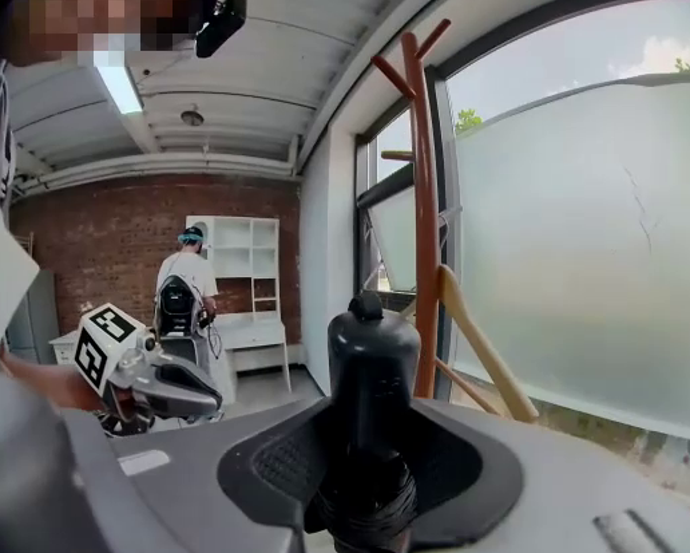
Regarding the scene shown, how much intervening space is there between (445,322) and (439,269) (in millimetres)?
765

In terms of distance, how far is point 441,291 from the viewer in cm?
25.2

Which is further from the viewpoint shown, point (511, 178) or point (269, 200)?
point (269, 200)

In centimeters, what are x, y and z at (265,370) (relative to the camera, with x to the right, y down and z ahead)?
(-108.3, 121.7, 246.1)

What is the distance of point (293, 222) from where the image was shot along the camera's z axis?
2.690 meters

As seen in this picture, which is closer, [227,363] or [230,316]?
[227,363]

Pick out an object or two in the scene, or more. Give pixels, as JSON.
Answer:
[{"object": "person", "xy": [194, 265]}]

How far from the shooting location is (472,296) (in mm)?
866

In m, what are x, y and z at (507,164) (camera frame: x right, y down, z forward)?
(0.696, -0.522, 0.679)

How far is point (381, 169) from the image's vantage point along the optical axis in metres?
1.647

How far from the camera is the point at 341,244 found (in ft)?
5.657

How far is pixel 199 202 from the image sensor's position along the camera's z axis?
2222 millimetres

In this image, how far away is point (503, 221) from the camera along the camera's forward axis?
0.721m

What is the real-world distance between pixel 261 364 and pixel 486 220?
277.3cm

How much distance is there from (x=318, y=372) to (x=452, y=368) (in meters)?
1.480

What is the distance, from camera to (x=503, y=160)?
2.278 ft

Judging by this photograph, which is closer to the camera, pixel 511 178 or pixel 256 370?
pixel 511 178

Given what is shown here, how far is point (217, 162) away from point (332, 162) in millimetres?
1395
